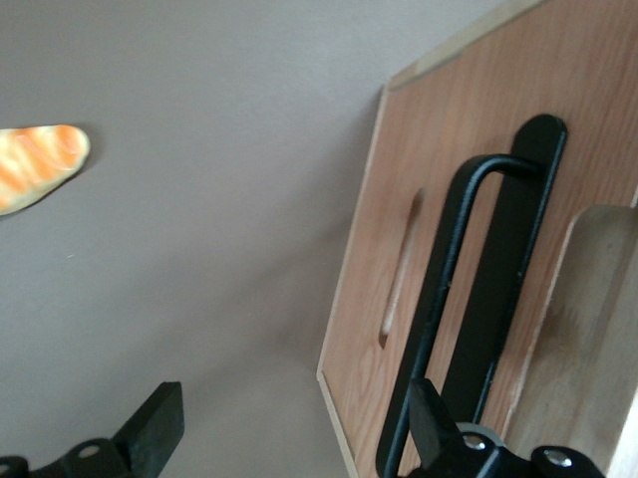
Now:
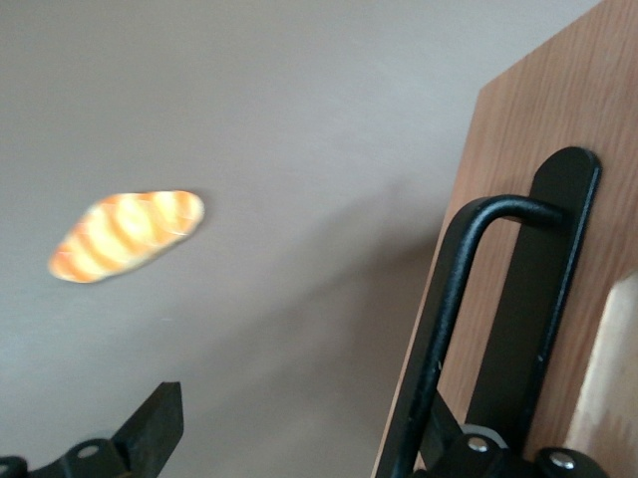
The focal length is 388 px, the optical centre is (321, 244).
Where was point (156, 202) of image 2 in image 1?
[35, 137]
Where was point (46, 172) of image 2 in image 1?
out of view
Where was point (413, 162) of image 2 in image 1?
[301, 90]
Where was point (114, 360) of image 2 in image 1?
[20, 298]
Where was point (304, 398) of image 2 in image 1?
[214, 320]
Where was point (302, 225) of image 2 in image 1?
[196, 156]
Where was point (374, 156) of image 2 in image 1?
[262, 85]
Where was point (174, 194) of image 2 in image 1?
[55, 129]
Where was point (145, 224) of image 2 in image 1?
[26, 160]
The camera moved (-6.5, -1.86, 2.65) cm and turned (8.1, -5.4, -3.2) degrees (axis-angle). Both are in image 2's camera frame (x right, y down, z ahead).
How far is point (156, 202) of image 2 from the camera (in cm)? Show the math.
Match in image 1: (35, 137)
Lens distortion: small
Corrected for the turn = (35, 137) rotated by (-8.1, 5.4, 3.2) degrees = (99, 185)
Shift in x = 99 - 156 = -57 px
Pixels from centre = 99 - 321 = -222 px
Depth = (focal length × move right - pixels from centre × move ahead) / shift = (388 × (-6.5) - (-222) × 2.65) / (-57) = (-2522 - (-588.3)) / (-57) = -1933.7 / (-57) = 33.9 cm
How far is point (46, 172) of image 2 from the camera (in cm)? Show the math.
Match in image 1: out of view, so can't triangulate
Estimated depth ≈ 34.8 cm
